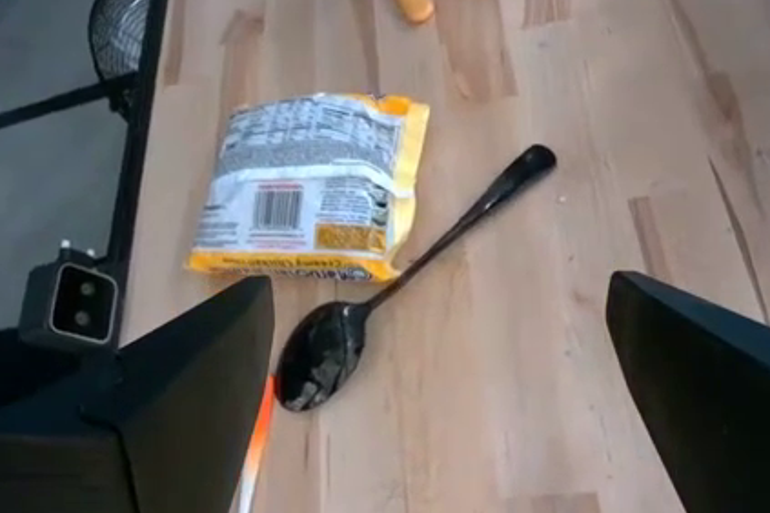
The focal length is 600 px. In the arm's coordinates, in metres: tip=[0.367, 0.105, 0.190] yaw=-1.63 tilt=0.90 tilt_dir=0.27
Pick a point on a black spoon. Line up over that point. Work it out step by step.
Black spoon: at (324, 342)
Spot straight below the gripper: (584, 428)
Error right in the picture ≈ -0.126 m
Error up in the picture ≈ 0.047 m
Picture right, in the arm's axes = (cos(yaw), sin(yaw)) = (cos(-1.63), sin(-1.63)) = (-0.059, -0.998)
Picture up, in the arm's axes = (-sin(yaw), cos(yaw)) = (0.998, -0.059)
Move = error right × picture right + error up × picture up = -0.126 × (-0.059, -0.998) + 0.047 × (0.998, -0.059) = (0.054, 0.123) m
Goal = tip + move = (0.367, 0.105) + (0.054, 0.123) = (0.421, 0.228) m
Length of the move = √(0.054² + 0.123²) = 0.134 m
Lined up before the move (within 0.02 m)? 0.134 ≥ 0.02, so no
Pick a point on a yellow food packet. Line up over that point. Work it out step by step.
Yellow food packet: at (310, 210)
Spot straight below the gripper: (584, 428)
Error right in the picture ≈ -0.123 m
Error up in the picture ≈ 0.112 m
Picture right, in the arm's axes = (cos(yaw), sin(yaw)) = (cos(-1.63), sin(-1.63)) = (-0.059, -0.998)
Picture up, in the arm's axes = (-sin(yaw), cos(yaw)) = (0.998, -0.059)
Move = error right × picture right + error up × picture up = -0.123 × (-0.059, -0.998) + 0.112 × (0.998, -0.059) = (0.119, 0.116) m
Goal = tip + move = (0.367, 0.105) + (0.119, 0.116) = (0.486, 0.221) m
Length of the move = √(0.119² + 0.116²) = 0.166 m
Lined up before the move (within 0.02 m)? 0.166 ≥ 0.02, so no
